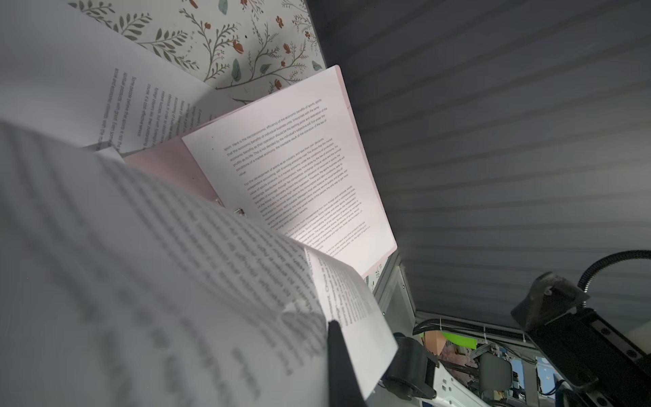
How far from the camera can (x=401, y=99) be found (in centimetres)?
50.9

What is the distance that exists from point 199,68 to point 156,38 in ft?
0.151

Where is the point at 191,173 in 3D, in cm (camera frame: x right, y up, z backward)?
(-15.4, 3.3, -26.3)

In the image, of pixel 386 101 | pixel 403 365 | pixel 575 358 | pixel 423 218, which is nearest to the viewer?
pixel 575 358

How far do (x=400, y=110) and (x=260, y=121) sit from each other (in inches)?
14.24

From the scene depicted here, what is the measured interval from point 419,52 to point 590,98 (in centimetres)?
28.3

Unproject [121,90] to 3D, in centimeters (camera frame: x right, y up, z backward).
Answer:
(-19.7, 10.2, -21.9)

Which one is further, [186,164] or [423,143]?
[423,143]

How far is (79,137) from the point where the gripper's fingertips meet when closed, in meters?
0.255

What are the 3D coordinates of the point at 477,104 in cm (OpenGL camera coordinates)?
(29.6, 18.0, -44.4)

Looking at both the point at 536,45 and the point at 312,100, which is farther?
the point at 536,45

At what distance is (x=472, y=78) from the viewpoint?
430 millimetres

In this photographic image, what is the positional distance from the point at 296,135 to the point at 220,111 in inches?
4.03

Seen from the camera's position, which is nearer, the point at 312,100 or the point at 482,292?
the point at 312,100

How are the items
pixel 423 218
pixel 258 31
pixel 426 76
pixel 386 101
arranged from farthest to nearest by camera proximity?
pixel 423 218
pixel 386 101
pixel 426 76
pixel 258 31

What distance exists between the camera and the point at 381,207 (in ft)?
1.306

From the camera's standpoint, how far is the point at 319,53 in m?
0.477

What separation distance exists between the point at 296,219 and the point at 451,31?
42.5cm

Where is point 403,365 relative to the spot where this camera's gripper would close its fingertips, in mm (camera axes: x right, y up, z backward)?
(136, -210, -299)

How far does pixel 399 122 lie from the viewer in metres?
0.534

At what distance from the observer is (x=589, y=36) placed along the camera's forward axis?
34.0 centimetres

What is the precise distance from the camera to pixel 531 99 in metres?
0.402

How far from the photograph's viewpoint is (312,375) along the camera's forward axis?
66mm

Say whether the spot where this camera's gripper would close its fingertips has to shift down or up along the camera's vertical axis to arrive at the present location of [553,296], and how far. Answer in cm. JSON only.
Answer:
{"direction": "down", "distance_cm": 3.7}

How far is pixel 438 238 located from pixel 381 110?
35.2 cm

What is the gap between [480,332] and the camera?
668mm

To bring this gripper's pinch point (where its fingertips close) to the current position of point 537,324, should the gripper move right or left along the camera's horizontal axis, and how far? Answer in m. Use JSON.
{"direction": "right", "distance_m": 0.225}
